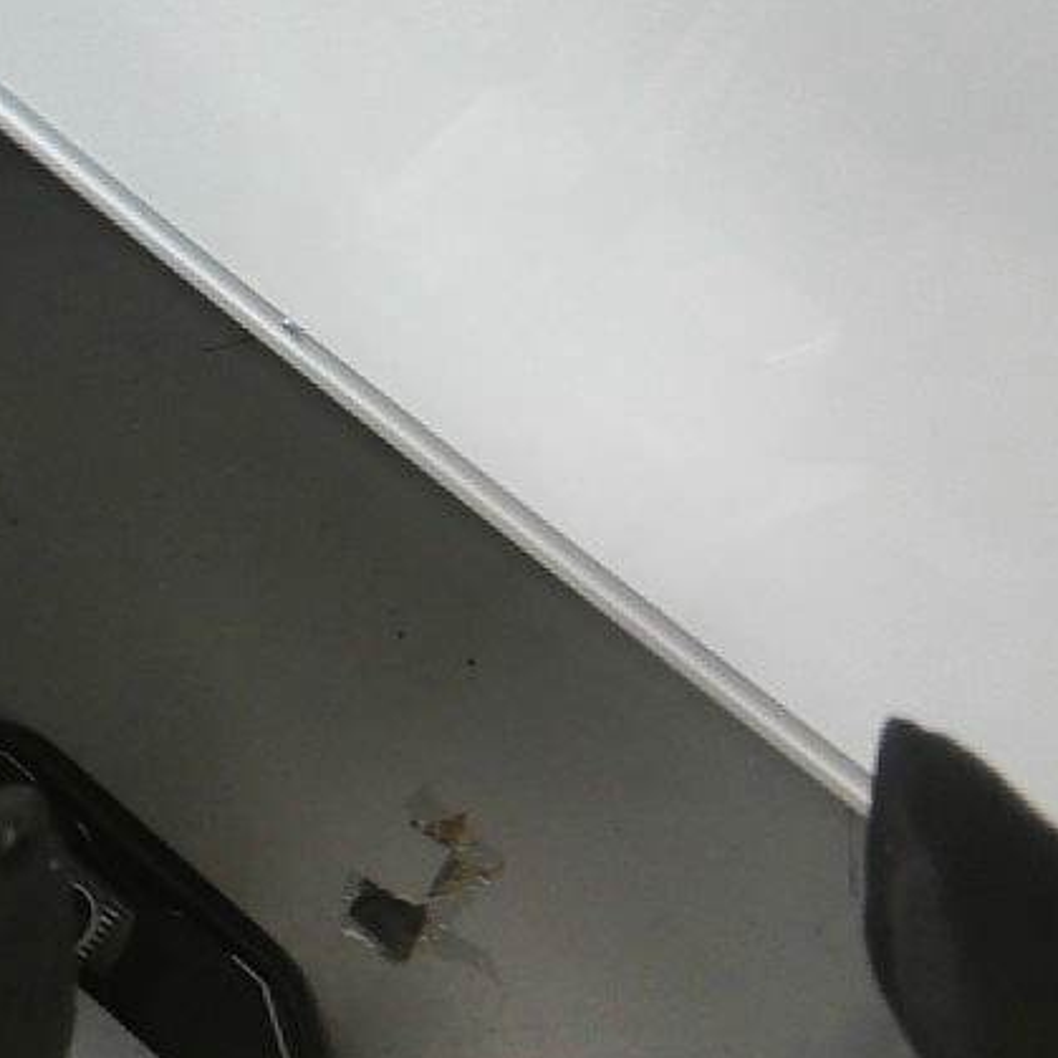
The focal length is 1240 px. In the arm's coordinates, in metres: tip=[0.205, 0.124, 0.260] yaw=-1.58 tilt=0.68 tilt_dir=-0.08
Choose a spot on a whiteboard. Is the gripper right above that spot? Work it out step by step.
Whiteboard: pixel (811, 291)
Where the gripper would land: (421, 932)
Offset right in the image: about 0.107 m
Offset up in the image: about 0.163 m
Image right, in the arm's axes = (cos(yaw), sin(yaw)) = (cos(-1.58), sin(-1.58)) = (-0.009, -1.000)
Image up, in the arm's axes = (-sin(yaw), cos(yaw)) = (1.000, -0.009)
Move = offset right * image right + offset up * image up = 0.107 * (-0.009, -1.000) + 0.163 * (1.000, -0.009) = (0.162, -0.108) m
Goal = tip + move = (0.205, 0.124) + (0.162, -0.108) = (0.367, 0.016) m
Length of the move = sqrt(0.162^2 + (-0.108)^2) = 0.195 m
Lined up (within 0.02 m)? 0.195 >= 0.02, so no
